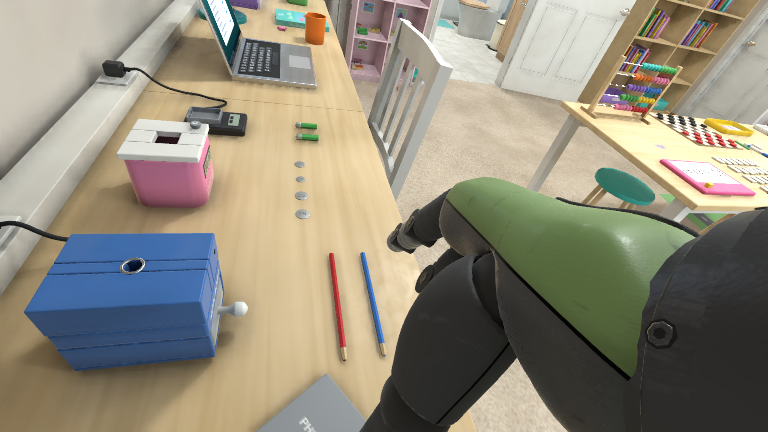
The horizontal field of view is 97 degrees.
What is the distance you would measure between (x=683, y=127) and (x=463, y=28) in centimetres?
422.7

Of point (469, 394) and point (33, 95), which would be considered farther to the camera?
point (33, 95)

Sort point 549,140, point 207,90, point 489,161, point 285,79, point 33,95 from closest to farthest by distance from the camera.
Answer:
point 33,95
point 207,90
point 285,79
point 489,161
point 549,140

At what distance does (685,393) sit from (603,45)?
4.379 meters

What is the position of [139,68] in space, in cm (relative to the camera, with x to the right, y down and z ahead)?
(-56.5, -34.1, 78.9)

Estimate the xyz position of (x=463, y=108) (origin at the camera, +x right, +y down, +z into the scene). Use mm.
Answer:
(719, -973, 3091)

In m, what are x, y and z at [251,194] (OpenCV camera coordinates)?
(-0.234, -0.038, 0.602)

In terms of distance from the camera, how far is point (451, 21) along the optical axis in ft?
19.633

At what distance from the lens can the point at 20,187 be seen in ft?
1.537

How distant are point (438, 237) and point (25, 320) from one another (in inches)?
19.09

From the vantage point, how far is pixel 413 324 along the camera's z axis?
94mm

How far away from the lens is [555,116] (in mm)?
3426

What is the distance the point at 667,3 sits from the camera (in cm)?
347.5

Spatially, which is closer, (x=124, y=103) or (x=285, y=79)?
(x=124, y=103)

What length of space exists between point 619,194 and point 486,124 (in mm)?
1419

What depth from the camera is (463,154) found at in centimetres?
244.2

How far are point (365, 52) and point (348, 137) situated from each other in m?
2.727

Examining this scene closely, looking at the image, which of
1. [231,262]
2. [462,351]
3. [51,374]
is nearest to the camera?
[462,351]

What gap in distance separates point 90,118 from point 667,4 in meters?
4.881

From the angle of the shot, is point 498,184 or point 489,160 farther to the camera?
point 489,160

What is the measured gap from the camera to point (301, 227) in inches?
22.34

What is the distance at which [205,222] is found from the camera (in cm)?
53.4

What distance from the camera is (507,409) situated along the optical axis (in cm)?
115.8
